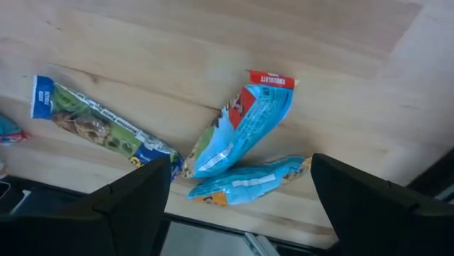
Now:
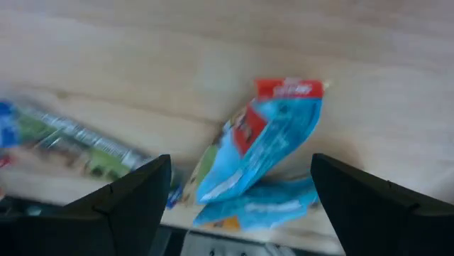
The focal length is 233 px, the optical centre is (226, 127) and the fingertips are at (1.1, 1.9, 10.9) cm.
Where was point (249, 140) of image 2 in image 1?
[241, 116]
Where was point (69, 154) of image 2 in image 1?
[91, 126]
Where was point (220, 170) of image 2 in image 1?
[215, 145]
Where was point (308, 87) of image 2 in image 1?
[284, 80]
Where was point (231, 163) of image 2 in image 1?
[225, 138]
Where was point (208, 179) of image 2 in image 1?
[204, 154]
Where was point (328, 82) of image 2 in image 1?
[299, 80]
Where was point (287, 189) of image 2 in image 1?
[266, 169]
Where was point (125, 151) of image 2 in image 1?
[137, 130]
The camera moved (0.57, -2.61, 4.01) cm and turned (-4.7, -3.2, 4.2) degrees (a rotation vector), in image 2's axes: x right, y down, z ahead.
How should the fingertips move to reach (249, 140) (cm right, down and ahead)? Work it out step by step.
Same point in image 1: (241, 116)
Lens distortion: small
Without the rotation = (241, 116) rotated by (4.7, 3.2, -4.2) degrees = (253, 95)
Disparity in y = 95 - 140 = -45 px
Pixels from centre = 95 - 127 = -32 px
Depth = (focal length * move down - pixels from centre * move ahead) / disparity = (233 * (-2.61) - (-32) * 4.01) / (-45) = (-608.13 - (-128.32)) / (-45) = -479.81 / (-45) = 10.7 cm
Right of the camera = (x - centre x) * depth / focal length = (249 - 226) * 10.7 / 233 = 1.1 cm
Down from the camera = (y - centre y) * depth / focal length = (140 - 127) * 10.7 / 233 = 0.6 cm
Offset = (right, down, depth) - fingertips = (1.1, 0.6, 10.7) - (1.1, 1.9, 10.9) = (0.0, -1.3, -0.2) cm
If I closed now, would that point be between the fingertips? maybe
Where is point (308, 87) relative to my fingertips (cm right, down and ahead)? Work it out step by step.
Same point in image 1: (284, 80)
Lens distortion: small
Without the rotation = (284, 80) rotated by (4.7, 3.2, -4.2) degrees = (295, 54)
Disparity in y = 54 - 87 = -33 px
Pixels from centre = 54 - 127 = -73 px
Depth = (focal length * move down - pixels from centre * move ahead) / disparity = (233 * (-2.61) - (-73) * 4.01) / (-33) = (-608.13 - (-292.73)) / (-33) = -315.4 / (-33) = 9.6 cm
Right of the camera = (x - centre x) * depth / focal length = (308 - 226) * 9.6 / 233 = 3.4 cm
Down from the camera = (y - centre y) * depth / focal length = (87 - 127) * 9.6 / 233 = -1.6 cm
Offset = (right, down, depth) - fingertips = (3.4, -1.6, 9.6) - (1.1, 1.9, 10.9) = (2.3, -3.5, -1.3) cm
If I closed now, would that point be between the fingertips? no
